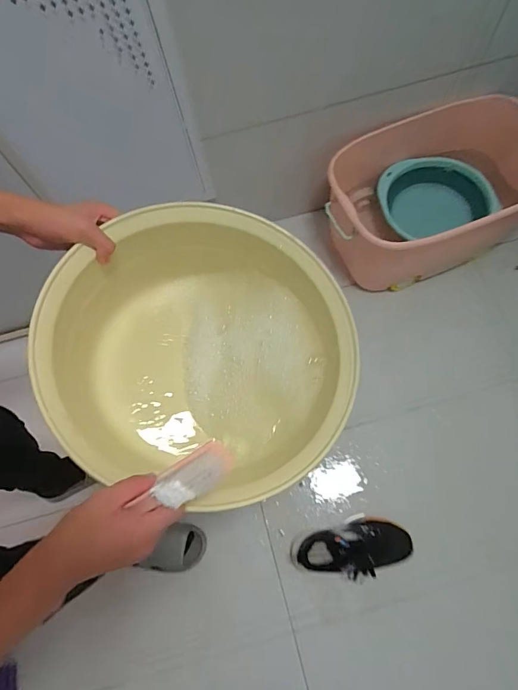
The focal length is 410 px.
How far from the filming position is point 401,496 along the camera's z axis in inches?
39.68

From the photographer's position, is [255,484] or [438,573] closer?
[255,484]

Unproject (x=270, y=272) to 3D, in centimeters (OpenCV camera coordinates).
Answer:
(1.6, -10.2, 56.9)

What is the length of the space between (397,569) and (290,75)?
45.37 inches

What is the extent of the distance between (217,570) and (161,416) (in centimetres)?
60.8

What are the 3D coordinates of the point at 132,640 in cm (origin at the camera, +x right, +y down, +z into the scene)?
(-28.9, 67.4, 93.1)

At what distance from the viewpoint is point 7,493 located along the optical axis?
1.018 metres

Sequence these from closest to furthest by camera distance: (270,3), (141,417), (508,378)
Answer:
(141,417)
(270,3)
(508,378)

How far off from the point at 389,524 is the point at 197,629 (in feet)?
1.647

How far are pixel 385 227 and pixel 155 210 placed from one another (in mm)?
820

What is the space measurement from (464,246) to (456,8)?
0.489 meters

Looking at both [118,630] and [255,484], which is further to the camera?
[118,630]

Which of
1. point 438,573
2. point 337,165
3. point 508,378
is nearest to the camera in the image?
point 438,573

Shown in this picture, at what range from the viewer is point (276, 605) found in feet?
3.059

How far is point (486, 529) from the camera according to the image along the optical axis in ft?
3.098

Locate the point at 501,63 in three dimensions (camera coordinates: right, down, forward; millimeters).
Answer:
(576, -670, 972)

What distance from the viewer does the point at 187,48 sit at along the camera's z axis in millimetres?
888

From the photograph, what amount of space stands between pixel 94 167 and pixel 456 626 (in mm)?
1282

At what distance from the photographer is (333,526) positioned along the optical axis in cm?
96.8

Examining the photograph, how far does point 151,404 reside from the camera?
0.568m

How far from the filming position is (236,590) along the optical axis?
3.141ft

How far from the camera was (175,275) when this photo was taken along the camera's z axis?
23.28 inches

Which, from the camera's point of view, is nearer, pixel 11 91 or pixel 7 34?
pixel 7 34
